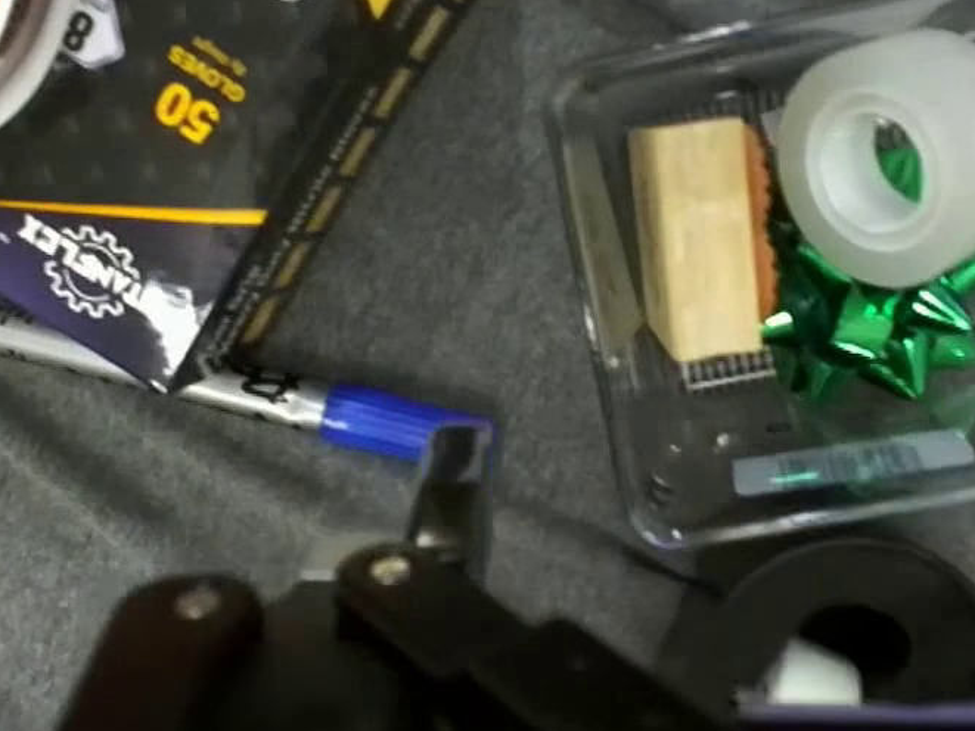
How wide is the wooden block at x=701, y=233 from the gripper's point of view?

0.030 metres.

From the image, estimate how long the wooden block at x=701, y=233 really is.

0.053 metres.

